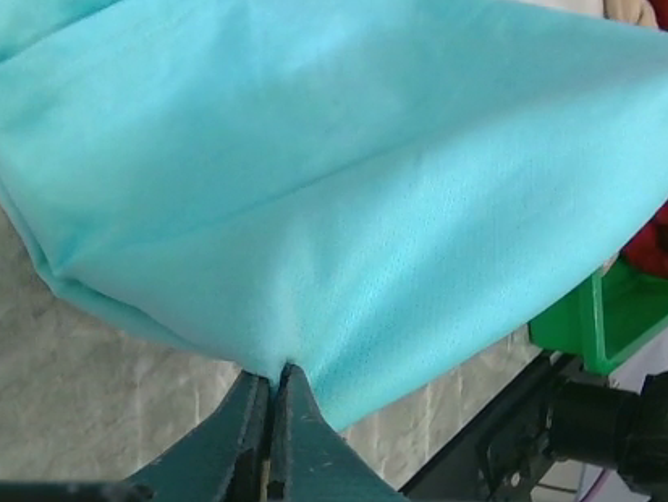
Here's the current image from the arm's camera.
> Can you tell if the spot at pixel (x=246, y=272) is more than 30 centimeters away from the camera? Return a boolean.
false
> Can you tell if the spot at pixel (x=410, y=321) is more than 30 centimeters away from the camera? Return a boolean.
false
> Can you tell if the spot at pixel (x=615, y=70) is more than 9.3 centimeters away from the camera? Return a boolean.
true
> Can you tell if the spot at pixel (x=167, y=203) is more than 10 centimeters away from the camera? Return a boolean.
true
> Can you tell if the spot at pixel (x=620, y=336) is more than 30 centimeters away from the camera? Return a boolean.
true
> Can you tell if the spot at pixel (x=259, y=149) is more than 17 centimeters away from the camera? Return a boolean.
true
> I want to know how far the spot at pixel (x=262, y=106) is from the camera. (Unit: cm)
25.1 centimeters
